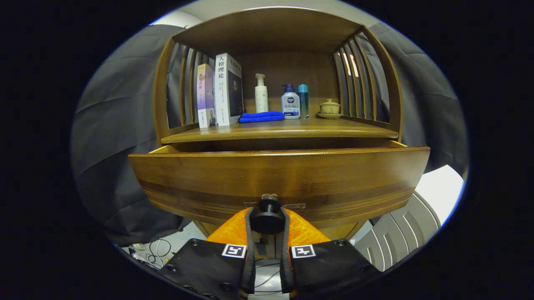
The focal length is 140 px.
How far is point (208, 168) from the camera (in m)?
0.141
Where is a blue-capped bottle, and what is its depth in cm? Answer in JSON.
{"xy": [290, 97], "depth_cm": 40.0}
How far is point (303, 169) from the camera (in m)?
0.134
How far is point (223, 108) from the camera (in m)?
0.342
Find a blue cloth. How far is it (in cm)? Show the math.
Pixel: (269, 116)
Edges: (239, 118), (284, 115)
Size in pixels = √((284 − 239)² + (118 − 115)²) = 45 px
Physical size ≈ 13.4 cm
Distance from the camera = focal length × physical size / size in pixels = 140 × 13.4 / 45 = 41.7 cm
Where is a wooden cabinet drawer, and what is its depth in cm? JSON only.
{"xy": [343, 179], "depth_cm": 13.6}
